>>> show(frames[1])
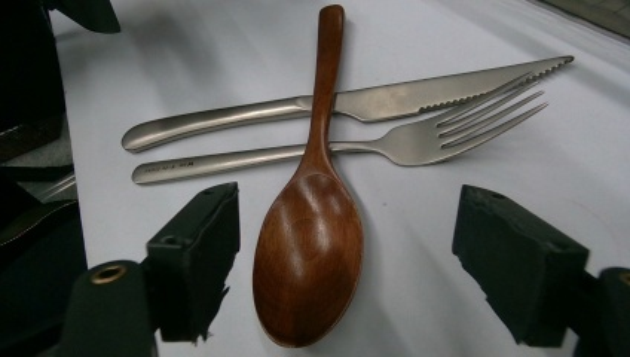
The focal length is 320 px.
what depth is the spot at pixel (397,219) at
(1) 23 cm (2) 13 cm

2

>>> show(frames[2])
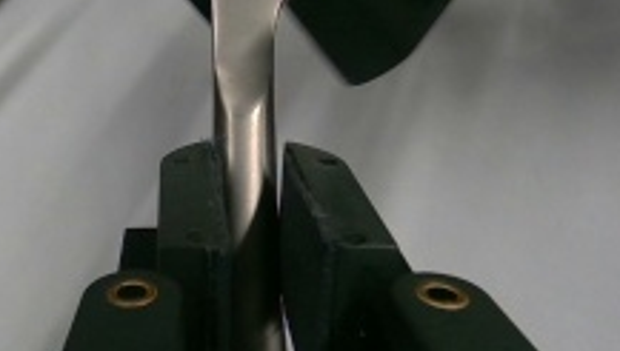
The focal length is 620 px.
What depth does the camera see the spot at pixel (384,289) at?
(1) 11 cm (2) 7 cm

2

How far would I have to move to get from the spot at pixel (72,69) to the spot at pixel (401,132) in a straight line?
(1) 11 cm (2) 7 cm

1

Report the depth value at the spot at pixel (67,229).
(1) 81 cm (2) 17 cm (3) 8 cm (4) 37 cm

2

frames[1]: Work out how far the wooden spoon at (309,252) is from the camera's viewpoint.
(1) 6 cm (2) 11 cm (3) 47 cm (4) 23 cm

2

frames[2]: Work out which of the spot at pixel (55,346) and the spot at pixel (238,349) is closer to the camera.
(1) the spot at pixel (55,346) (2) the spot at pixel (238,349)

2

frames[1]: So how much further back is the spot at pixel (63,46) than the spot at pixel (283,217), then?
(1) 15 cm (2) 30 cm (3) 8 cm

1

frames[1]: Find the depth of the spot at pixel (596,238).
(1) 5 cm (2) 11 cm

2

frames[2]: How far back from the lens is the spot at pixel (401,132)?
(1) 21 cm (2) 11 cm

1

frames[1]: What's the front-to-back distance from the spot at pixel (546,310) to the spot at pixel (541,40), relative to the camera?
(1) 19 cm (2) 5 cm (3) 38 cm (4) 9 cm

4

